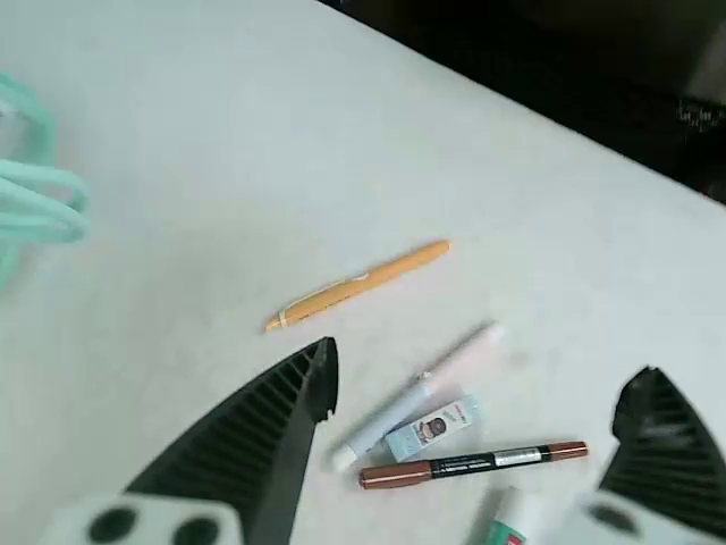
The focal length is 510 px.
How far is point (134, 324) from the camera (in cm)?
32.0
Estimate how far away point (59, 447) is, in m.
0.29
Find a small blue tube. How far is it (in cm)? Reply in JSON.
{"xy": [431, 429], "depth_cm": 30.6}
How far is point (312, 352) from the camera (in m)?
0.13
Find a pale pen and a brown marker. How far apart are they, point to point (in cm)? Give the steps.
Pale pen: pixel (420, 392), depth ~ 31.5 cm
Brown marker: pixel (475, 461), depth ~ 29.5 cm
Difference across the image ~ 4.6 cm
Depth difference = 31.5 - 29.5 = 2.0 cm
Straight-line distance = sqrt(difference across the image**2 + depth difference**2) = sqrt(4.6**2 + 2.0**2) = 5.0 cm
